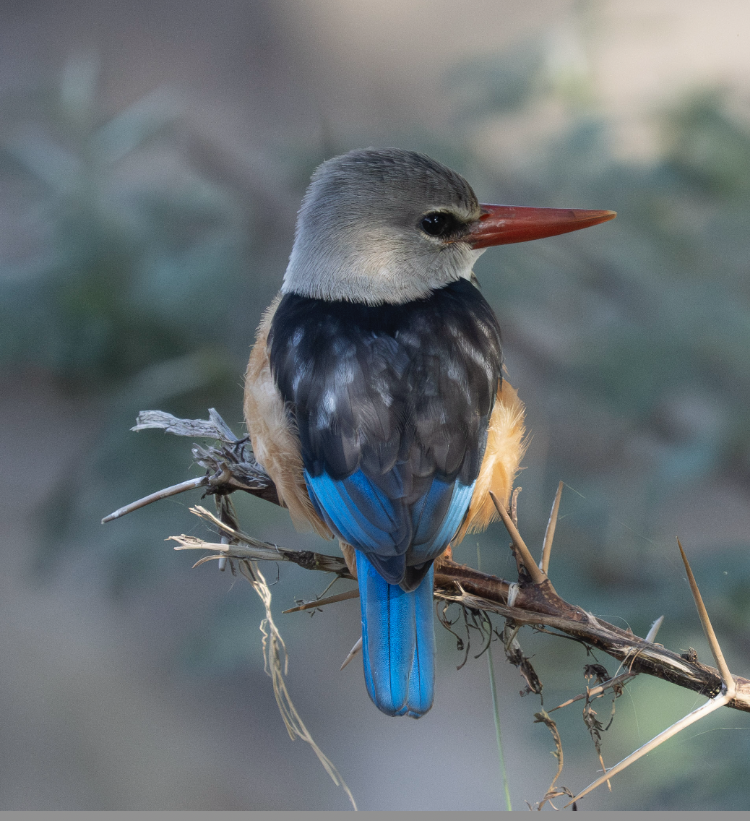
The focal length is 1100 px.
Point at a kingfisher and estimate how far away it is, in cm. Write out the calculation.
Position in the image: (392, 387)
Edge pixels: (384, 711), (397, 149)
Apparent size = √((397 - 384)² + (711 - 149)²) = 562 px
Real size ≈ 15.3 cm
Distance from the camera = focal length · real size / apparent size = 1100 · 15.3 / 562 = 29.9 cm
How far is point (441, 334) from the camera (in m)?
0.300
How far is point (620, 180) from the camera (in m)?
0.411
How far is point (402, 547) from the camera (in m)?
0.267
